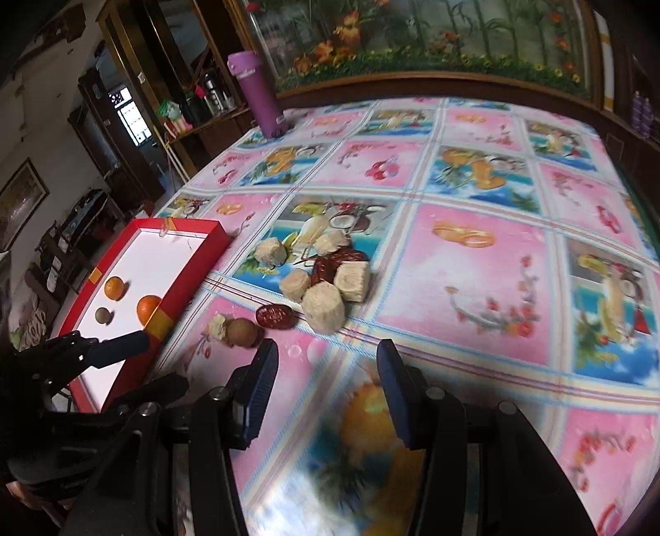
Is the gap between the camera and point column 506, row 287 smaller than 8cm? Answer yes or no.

No

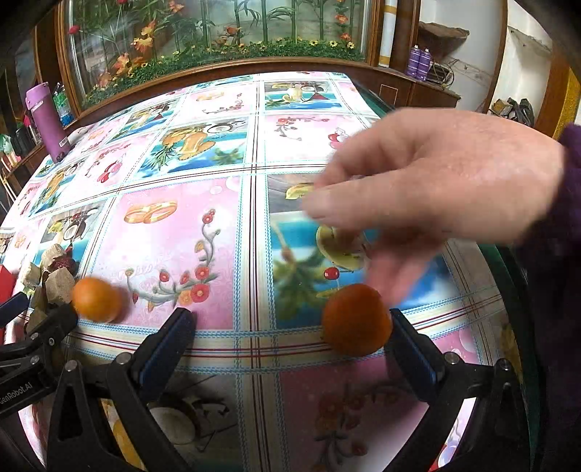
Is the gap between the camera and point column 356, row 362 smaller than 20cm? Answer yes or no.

Yes

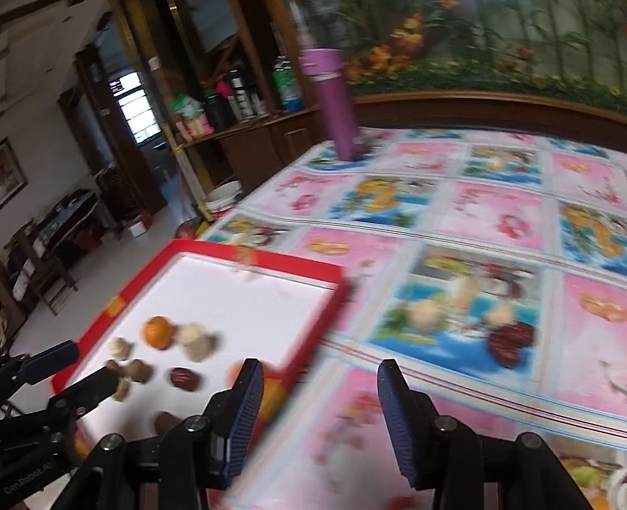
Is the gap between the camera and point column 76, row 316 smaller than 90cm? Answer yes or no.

No

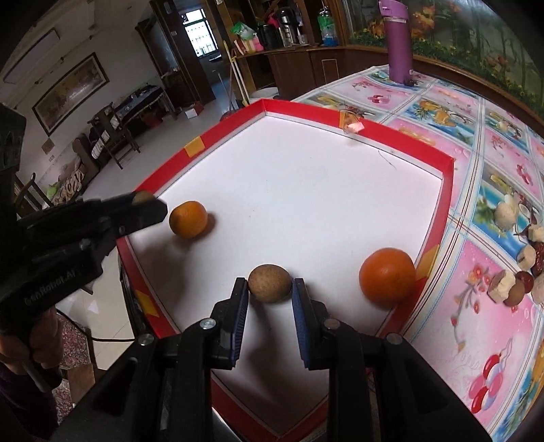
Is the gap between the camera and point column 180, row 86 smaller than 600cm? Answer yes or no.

Yes

